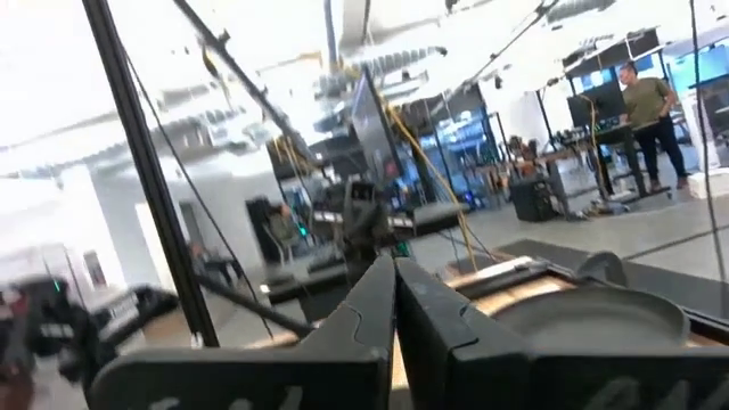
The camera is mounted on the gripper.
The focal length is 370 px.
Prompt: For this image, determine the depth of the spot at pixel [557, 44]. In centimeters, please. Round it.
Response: 481 cm.

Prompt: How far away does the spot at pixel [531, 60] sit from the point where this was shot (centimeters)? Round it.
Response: 493 cm.

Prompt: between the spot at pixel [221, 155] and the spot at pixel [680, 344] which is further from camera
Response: The spot at pixel [221, 155].

